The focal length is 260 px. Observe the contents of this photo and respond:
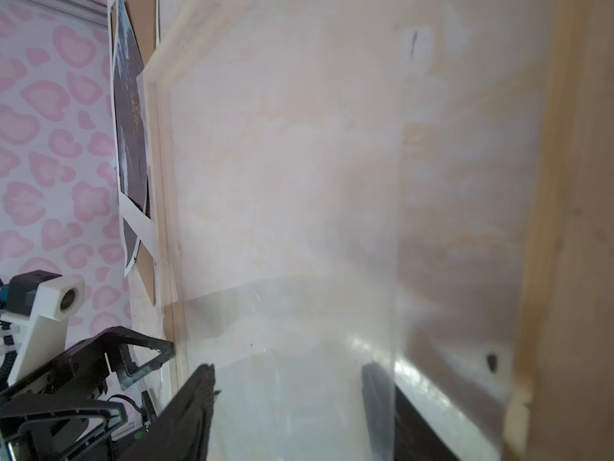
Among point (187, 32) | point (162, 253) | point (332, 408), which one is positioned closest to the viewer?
point (332, 408)

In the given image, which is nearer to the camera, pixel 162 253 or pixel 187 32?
pixel 187 32

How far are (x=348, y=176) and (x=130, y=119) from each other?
0.43 m

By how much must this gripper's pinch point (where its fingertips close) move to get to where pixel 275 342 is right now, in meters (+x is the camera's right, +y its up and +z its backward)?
(-0.012, -0.017, -0.072)

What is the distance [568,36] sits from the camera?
0.07 meters

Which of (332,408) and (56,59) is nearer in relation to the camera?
(332,408)

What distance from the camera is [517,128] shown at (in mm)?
74

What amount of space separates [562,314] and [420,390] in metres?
0.05

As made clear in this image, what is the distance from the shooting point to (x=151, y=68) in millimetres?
244

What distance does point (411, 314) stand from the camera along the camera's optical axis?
3.94 inches

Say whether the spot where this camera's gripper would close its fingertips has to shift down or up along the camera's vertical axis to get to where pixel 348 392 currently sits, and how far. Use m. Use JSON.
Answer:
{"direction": "down", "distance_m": 0.022}

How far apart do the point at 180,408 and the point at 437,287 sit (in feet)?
0.29

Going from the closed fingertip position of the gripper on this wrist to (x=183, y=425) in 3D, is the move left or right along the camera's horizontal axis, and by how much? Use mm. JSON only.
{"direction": "left", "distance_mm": 24}

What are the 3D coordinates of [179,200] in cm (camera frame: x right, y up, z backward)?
(-14.2, 3.1, -27.4)

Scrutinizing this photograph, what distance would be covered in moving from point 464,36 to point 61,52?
2.498 feet

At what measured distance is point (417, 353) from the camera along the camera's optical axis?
3.93 inches

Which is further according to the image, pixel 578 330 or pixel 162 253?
pixel 162 253

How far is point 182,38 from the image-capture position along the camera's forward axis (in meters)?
0.21

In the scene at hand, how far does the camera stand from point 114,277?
2.127 ft

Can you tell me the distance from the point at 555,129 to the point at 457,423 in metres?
0.09

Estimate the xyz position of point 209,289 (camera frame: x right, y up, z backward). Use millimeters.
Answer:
(-92, -52, -235)

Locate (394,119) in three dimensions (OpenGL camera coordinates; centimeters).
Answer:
(3.1, 3.8, -9.7)

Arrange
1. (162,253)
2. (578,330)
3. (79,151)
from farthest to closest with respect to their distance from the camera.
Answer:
(79,151) > (162,253) > (578,330)

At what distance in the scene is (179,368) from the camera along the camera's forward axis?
320 millimetres

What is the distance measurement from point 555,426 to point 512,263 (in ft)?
0.14

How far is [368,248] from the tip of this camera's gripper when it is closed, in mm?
58

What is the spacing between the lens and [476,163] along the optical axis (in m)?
0.08
